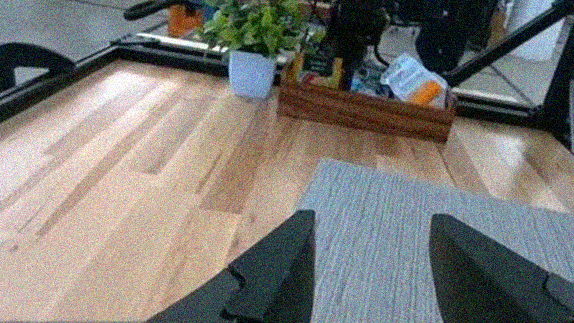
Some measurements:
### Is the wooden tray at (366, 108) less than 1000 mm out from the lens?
Yep.

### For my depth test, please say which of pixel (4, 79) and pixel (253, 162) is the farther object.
Pixel (4, 79).

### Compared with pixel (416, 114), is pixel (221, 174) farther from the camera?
Nope.

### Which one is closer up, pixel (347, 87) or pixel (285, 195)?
Pixel (285, 195).

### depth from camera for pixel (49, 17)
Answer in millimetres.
About 4109 mm.

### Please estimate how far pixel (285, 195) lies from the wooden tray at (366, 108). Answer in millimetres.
About 224 mm.

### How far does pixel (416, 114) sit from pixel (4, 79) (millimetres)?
About 534 mm.

